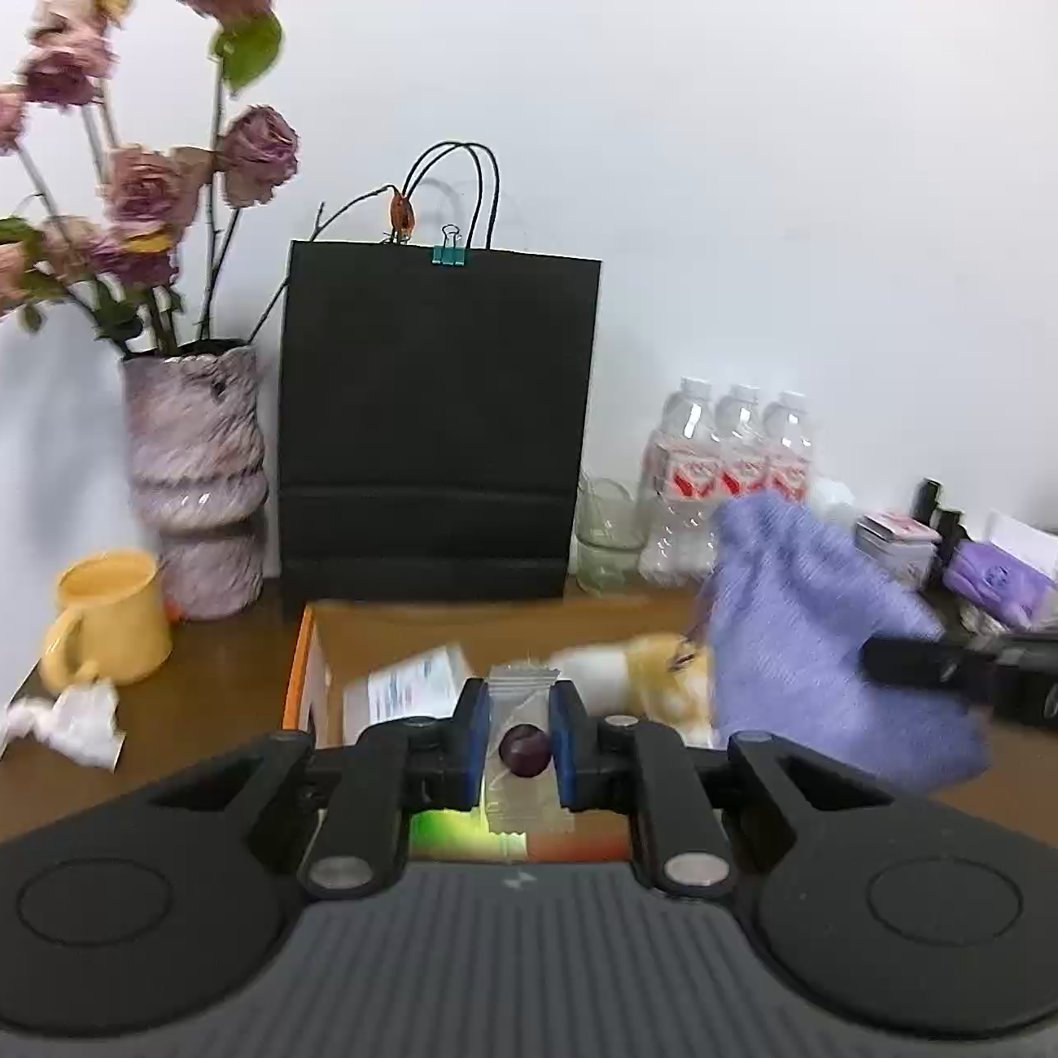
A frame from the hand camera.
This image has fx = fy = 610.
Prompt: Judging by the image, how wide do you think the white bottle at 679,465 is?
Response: 0.082 m wide.

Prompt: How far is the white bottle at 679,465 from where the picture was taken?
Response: Depth: 0.604 m.

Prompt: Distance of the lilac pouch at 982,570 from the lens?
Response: Roughly 0.583 m.

